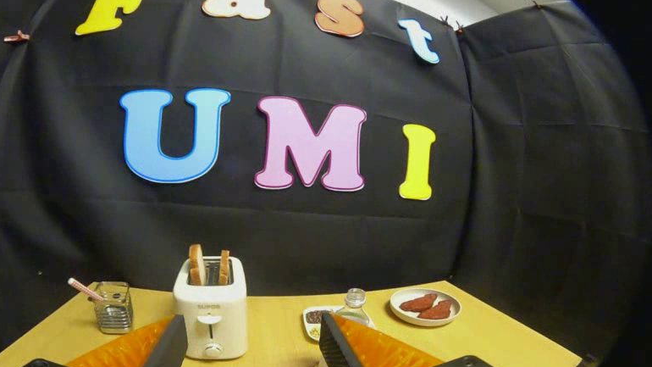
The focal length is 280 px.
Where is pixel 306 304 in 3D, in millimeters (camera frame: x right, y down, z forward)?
(-34, 338, 620)

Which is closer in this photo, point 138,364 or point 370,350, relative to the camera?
point 138,364

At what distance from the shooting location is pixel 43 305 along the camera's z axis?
425 mm

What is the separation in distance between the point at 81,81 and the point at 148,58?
219mm

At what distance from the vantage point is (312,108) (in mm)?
821

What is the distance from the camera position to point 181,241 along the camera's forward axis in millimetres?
646

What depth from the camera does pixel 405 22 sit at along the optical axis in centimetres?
105.9

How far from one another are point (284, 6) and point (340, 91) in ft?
1.413

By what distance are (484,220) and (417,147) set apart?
0.510 m

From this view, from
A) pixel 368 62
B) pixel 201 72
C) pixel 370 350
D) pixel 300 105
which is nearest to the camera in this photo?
pixel 370 350

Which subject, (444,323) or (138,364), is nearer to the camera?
(138,364)

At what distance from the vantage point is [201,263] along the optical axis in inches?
18.06

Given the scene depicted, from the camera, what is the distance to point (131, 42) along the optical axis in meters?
0.582

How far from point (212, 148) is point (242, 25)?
49.4 centimetres

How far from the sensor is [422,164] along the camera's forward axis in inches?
39.91

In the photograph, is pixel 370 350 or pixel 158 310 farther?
pixel 158 310

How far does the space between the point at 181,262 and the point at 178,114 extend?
46.5 centimetres

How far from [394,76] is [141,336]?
1108 mm

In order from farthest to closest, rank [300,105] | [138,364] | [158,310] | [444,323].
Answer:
[300,105] → [444,323] → [158,310] → [138,364]

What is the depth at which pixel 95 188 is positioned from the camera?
54.2 cm

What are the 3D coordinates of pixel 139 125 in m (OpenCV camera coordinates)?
(-0.481, -0.190, 0.602)

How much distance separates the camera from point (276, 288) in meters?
0.757

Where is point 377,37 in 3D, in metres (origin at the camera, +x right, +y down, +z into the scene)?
(0.243, -0.667, 0.966)
